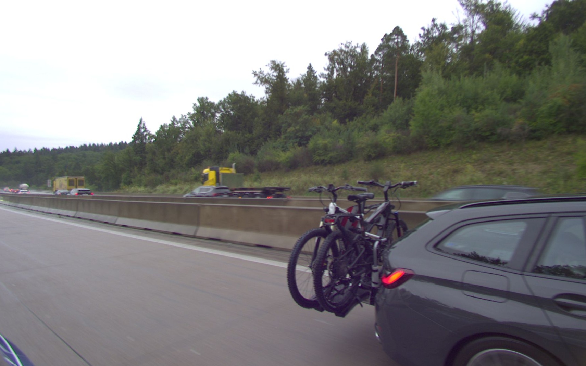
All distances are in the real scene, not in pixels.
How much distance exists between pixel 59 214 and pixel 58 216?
0.35ft

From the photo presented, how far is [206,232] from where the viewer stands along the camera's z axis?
10.1 metres

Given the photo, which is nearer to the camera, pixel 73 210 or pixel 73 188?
pixel 73 210

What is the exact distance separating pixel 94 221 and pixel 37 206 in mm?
13447

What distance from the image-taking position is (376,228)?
2.92 m

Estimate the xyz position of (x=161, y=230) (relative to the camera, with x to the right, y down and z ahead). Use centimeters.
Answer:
(-457, 161, 1168)

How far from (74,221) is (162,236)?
9.16m

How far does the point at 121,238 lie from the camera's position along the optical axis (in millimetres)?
10928

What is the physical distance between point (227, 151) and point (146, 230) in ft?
214

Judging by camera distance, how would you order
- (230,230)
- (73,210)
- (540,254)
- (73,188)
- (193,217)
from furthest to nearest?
(73,188) > (73,210) > (193,217) > (230,230) > (540,254)

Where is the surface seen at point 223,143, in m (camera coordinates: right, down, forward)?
(-15.59, -8.62, 75.71)

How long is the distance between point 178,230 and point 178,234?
11 cm

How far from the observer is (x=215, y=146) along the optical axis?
74.7 meters

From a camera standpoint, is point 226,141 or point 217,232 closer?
point 217,232

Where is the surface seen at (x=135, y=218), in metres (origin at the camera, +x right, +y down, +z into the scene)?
(-6.24, 1.38, 13.30)

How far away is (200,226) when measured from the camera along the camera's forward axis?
10.4m

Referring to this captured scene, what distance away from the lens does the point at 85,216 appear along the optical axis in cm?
1743

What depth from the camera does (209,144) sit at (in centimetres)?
7878

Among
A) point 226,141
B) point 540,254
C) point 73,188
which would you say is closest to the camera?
point 540,254

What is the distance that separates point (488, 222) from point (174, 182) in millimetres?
61140

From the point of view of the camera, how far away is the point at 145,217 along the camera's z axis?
41.8 ft

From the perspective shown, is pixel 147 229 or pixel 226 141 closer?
pixel 147 229

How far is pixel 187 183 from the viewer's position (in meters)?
59.0
